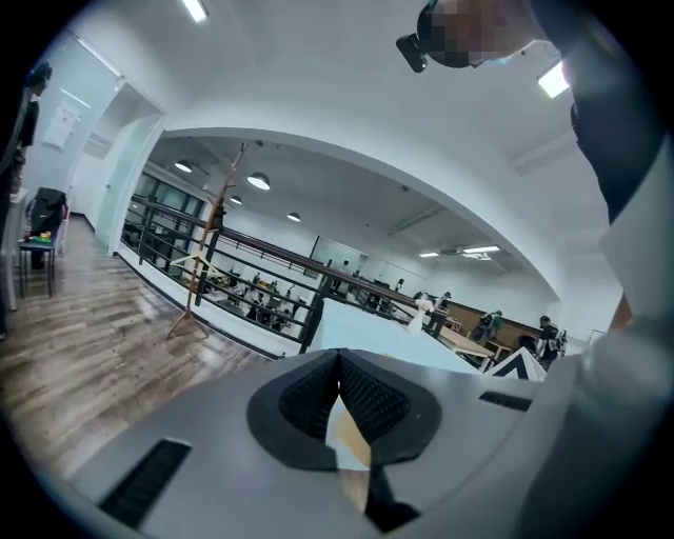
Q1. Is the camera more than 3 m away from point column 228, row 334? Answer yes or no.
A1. no

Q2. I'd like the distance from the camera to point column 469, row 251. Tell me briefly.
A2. Looks like 3.71 m.

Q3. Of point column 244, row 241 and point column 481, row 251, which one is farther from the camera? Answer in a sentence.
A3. I think point column 481, row 251.

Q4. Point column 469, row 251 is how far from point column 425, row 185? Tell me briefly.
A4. About 3.69 m apart.

